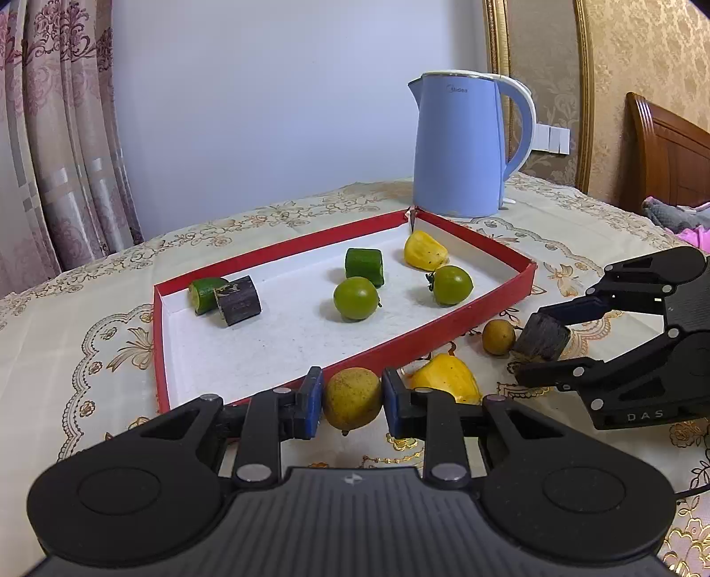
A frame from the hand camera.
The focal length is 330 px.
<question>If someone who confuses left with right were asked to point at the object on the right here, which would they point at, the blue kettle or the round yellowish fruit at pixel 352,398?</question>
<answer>the round yellowish fruit</answer>
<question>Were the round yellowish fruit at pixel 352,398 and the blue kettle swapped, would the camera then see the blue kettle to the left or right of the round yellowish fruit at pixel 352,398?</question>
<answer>left</answer>
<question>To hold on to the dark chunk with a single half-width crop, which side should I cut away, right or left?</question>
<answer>right</answer>
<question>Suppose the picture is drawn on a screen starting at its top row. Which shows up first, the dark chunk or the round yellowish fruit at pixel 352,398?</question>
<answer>the dark chunk</answer>
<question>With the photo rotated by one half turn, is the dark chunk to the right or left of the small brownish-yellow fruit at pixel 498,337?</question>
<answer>right</answer>
